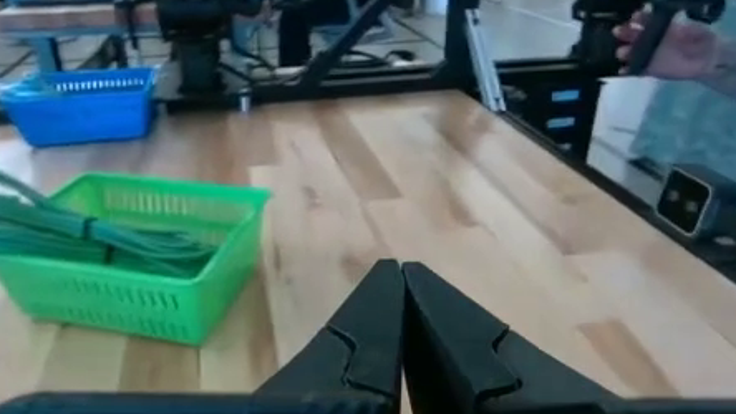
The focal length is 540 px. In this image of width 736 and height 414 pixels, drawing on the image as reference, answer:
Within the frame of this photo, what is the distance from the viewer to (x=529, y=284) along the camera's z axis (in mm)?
377

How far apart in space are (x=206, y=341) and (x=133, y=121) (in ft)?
1.228

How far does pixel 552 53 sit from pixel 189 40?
1.893ft

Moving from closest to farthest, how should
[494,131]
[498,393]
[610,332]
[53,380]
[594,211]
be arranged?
1. [498,393]
2. [53,380]
3. [610,332]
4. [594,211]
5. [494,131]

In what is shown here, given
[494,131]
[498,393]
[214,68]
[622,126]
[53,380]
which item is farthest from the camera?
[622,126]

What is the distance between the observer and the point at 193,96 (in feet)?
2.297

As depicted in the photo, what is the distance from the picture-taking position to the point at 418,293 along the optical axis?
90 mm

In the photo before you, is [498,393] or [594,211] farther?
[594,211]

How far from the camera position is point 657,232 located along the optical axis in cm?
43.9

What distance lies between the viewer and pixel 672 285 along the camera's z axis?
37.6 centimetres

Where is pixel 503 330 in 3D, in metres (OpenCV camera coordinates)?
(0.019, 0.017, 0.076)

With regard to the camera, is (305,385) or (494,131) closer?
(305,385)

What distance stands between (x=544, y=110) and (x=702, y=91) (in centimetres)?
209.1

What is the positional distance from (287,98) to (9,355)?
19.77 inches

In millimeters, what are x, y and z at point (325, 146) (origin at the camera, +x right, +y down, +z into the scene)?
(-48, -67, 596)

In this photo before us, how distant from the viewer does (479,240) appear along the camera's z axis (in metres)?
0.425

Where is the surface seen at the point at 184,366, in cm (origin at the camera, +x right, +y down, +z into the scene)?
(-10.6, 9.2, 30.7)

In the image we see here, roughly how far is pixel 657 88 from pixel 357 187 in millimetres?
2651

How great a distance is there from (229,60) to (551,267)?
0.542 m

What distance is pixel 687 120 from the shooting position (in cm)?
255.5

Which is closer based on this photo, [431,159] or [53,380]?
[53,380]

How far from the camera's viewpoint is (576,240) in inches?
16.75

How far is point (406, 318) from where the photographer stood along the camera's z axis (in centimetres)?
8.5
